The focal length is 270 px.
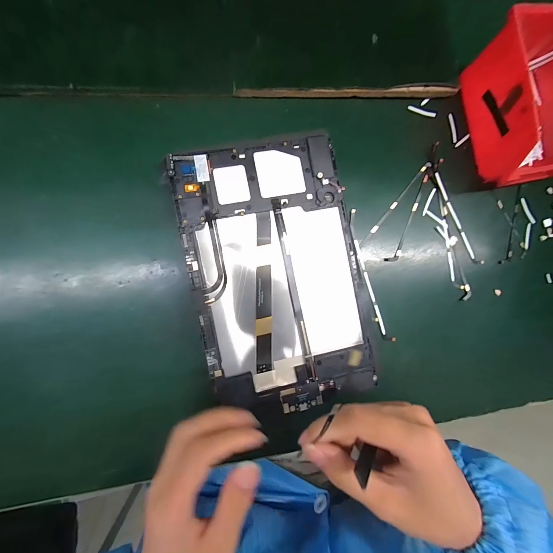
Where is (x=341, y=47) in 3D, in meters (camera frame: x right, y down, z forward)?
(0.068, -0.236, 0.282)

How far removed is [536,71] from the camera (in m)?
0.305

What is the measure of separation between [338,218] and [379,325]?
119mm

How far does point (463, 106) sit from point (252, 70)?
0.237 metres

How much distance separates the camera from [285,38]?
0.269 meters

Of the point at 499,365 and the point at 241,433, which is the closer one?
the point at 241,433

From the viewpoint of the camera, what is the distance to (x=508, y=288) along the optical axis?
310 mm

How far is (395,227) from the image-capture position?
290 mm

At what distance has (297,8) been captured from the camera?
0.264 m

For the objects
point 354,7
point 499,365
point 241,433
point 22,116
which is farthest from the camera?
point 499,365

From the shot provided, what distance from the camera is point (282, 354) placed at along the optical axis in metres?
0.246

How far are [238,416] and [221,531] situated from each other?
0.215ft

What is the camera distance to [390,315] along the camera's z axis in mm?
285

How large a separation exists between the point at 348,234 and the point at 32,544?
0.608m

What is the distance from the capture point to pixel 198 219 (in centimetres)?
23.7

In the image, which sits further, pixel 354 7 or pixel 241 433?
pixel 354 7

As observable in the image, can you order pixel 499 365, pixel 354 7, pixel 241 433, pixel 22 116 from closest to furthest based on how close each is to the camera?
pixel 241 433 < pixel 22 116 < pixel 354 7 < pixel 499 365

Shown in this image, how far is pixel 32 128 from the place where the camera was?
0.246 metres

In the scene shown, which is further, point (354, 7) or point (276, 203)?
point (354, 7)

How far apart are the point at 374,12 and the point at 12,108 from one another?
1.172 feet

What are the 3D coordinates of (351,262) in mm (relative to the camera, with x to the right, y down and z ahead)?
(71, -13, 257)

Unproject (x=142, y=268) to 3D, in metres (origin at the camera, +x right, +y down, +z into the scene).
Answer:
(-0.135, -0.008, 0.278)

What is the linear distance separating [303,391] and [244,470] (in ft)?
0.283
